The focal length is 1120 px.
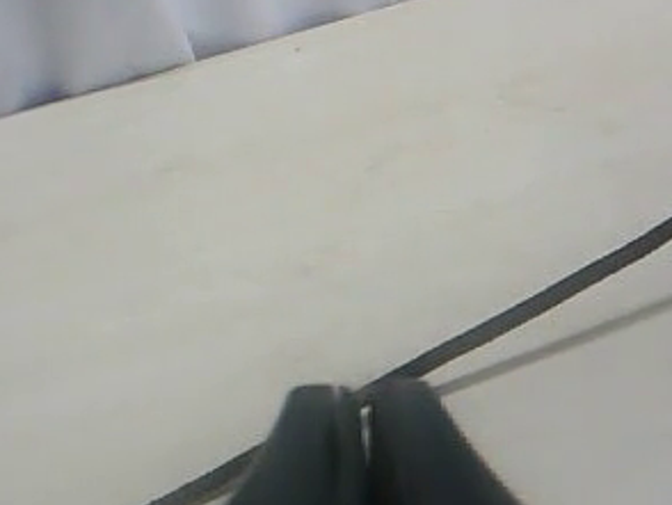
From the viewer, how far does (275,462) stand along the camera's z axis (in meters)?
0.097

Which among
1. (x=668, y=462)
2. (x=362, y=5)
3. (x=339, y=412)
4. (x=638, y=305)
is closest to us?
(x=339, y=412)

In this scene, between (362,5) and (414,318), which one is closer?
(414,318)

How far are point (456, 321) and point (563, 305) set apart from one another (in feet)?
0.135

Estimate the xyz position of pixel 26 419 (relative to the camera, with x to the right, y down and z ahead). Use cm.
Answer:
(-11.9, 6.4, 43.8)

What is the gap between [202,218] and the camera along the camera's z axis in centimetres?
53.2

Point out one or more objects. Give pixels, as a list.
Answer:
- cord (588,275)

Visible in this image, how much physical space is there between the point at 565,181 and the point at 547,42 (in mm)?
144

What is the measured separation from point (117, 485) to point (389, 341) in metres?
0.112

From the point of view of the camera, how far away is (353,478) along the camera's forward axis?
0.097m

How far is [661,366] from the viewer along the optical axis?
1.282 feet

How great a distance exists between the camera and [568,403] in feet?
1.263

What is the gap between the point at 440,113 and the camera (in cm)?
56.8

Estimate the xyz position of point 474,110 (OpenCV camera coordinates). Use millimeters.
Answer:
(70, -72, 564)

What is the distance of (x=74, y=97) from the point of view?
2.205 ft

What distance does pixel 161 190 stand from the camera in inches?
22.07

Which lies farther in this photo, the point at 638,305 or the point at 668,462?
the point at 638,305

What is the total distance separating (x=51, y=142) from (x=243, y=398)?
0.886 feet
